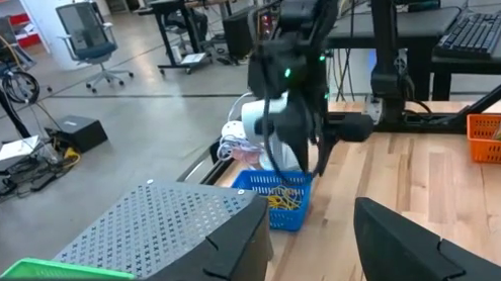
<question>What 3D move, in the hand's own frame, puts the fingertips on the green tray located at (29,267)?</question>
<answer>left 27.3 centimetres; down 17.0 centimetres; forward 17.7 centimetres</answer>
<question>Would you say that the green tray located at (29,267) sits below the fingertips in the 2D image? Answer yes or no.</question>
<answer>yes</answer>
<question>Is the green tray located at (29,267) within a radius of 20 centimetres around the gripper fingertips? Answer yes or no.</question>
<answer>no</answer>
